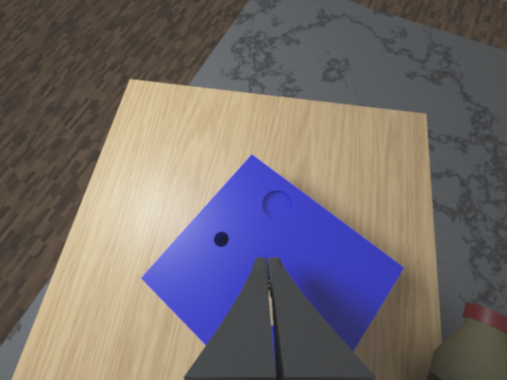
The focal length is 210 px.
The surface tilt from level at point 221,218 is 0 deg.
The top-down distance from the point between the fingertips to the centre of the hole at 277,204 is 4.5 centimetres.
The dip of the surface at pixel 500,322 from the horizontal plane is 17 deg.
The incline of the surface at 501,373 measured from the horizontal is 27 deg.
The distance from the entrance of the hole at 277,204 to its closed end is 0.5 centimetres.
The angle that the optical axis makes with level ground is 74 deg.
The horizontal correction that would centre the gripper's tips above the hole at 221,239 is 3.9 centimetres.
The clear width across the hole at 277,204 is 2.6 centimetres.
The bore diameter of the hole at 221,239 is 1.3 centimetres.
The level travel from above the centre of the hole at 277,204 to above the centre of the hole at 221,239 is 5.5 centimetres.
